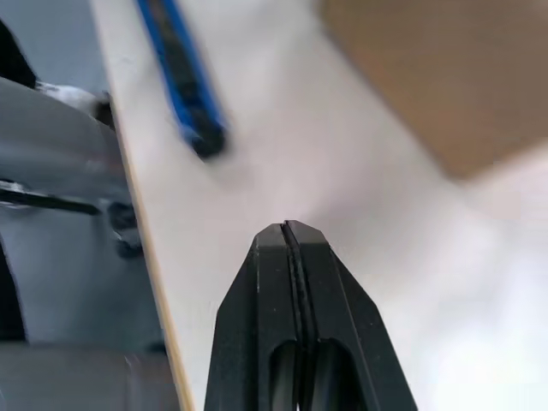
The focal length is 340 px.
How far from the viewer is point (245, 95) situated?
142mm

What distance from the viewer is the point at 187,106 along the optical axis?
127 mm

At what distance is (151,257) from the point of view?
4.44 inches

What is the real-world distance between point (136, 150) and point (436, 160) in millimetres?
115

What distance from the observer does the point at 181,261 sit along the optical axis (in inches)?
4.45

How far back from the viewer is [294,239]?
0.260ft

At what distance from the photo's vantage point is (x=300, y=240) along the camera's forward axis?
77 mm

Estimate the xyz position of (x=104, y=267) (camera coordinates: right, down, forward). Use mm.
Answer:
(-405, 155, 843)

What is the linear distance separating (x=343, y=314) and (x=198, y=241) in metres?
0.067

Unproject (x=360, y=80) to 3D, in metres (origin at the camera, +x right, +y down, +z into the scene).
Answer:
(0.040, -0.054, 0.144)

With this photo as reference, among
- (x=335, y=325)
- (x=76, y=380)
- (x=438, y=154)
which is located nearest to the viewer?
(x=335, y=325)

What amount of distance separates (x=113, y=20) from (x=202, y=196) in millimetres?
98

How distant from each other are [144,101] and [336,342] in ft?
0.391

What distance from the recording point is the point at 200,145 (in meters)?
0.125

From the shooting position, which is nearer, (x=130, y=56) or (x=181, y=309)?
(x=181, y=309)

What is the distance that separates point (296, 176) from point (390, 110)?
5.1cm

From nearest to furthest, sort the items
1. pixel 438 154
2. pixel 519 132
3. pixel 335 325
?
pixel 335 325 → pixel 519 132 → pixel 438 154

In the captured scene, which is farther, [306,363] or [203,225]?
[203,225]

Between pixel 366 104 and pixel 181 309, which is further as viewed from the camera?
pixel 366 104

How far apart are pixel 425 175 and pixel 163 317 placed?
10.7 cm

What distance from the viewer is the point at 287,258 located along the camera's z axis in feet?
0.238

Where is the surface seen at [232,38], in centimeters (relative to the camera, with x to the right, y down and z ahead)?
(-1.6, -7.7, 15.4)

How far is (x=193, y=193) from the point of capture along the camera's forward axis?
123mm
